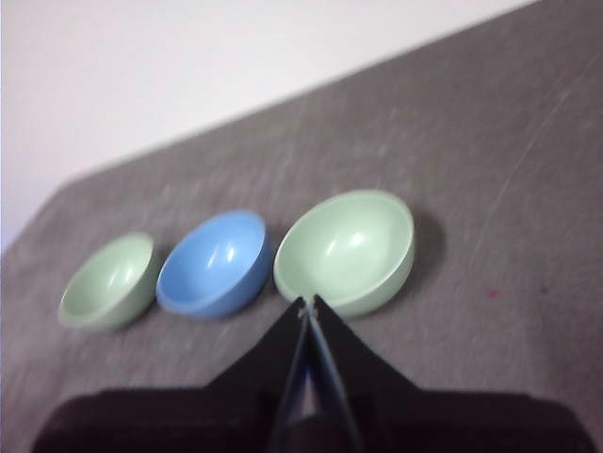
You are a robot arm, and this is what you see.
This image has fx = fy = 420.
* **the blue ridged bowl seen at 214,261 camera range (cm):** 52
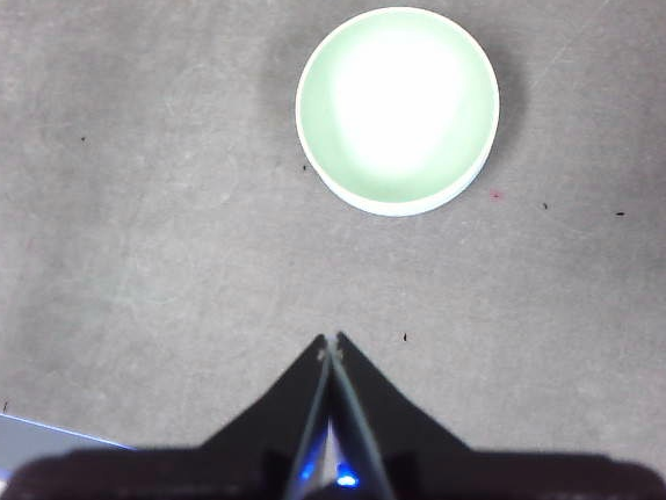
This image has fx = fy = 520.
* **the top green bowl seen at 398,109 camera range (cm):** 43
